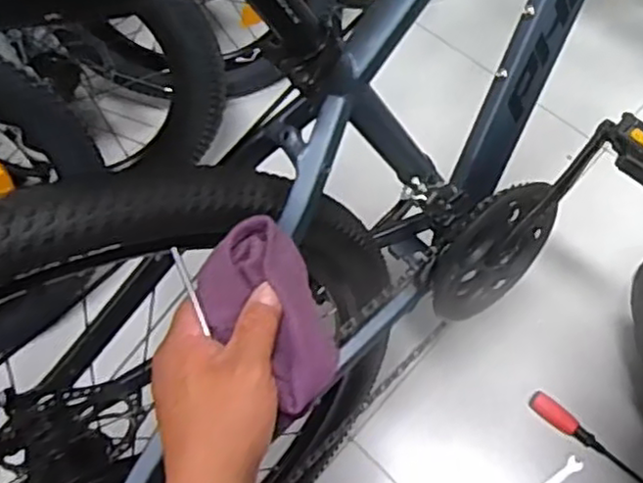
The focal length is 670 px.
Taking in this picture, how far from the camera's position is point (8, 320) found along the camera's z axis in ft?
3.119

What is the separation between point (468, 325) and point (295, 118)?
1.728 ft

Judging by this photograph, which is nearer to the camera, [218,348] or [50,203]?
[50,203]

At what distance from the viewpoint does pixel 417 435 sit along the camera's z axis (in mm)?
902

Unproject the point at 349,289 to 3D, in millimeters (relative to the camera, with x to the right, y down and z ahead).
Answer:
(29, 44, 660)

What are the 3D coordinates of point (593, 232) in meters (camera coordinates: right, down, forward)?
(0.404, -0.011, 0.956)

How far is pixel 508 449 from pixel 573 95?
2.029ft

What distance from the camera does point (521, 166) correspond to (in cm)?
99.3

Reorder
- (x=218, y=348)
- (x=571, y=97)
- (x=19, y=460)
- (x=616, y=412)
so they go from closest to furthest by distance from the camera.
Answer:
(x=218, y=348)
(x=19, y=460)
(x=616, y=412)
(x=571, y=97)

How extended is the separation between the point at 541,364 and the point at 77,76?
73.6 centimetres

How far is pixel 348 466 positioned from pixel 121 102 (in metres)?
0.633

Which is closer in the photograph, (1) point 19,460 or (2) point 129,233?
(2) point 129,233

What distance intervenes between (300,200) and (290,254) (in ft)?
0.148

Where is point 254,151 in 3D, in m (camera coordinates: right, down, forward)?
(-0.048, -0.069, 0.514)

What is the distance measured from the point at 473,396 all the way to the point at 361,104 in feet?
1.777

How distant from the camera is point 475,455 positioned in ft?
2.919

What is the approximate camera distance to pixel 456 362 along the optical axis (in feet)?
3.027

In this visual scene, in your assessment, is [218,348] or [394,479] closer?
[218,348]

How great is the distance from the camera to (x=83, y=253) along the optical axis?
41.6 centimetres

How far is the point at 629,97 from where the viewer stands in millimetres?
1103

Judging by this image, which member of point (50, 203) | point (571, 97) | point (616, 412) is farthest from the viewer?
point (571, 97)

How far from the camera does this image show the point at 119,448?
631 millimetres

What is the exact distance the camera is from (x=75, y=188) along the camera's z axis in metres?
0.404
